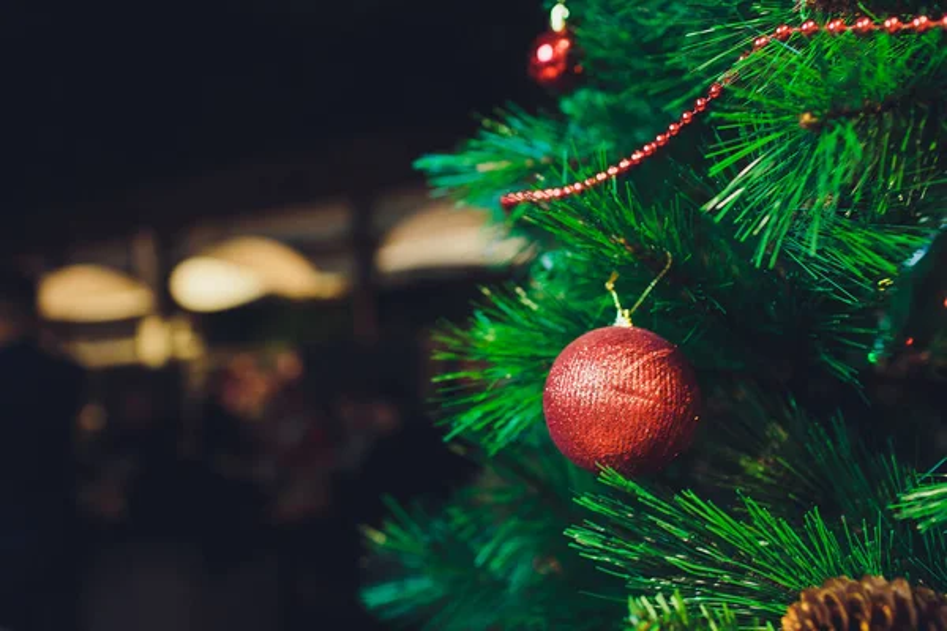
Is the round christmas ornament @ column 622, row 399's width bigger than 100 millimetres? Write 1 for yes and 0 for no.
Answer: 0
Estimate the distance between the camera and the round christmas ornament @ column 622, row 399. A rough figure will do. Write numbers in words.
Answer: four hundred sixty-four millimetres
